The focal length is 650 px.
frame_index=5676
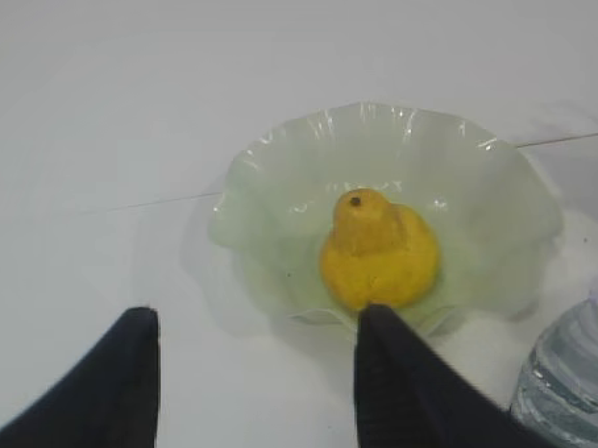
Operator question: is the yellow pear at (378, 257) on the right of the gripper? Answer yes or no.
Yes
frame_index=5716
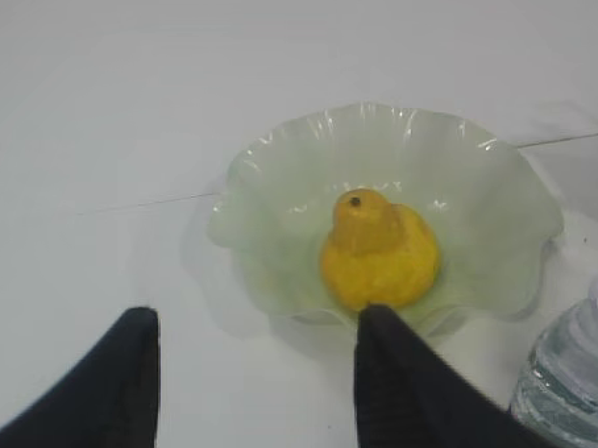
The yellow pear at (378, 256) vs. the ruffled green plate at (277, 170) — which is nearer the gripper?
The yellow pear
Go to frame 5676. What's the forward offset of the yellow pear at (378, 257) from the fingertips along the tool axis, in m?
0.241 m
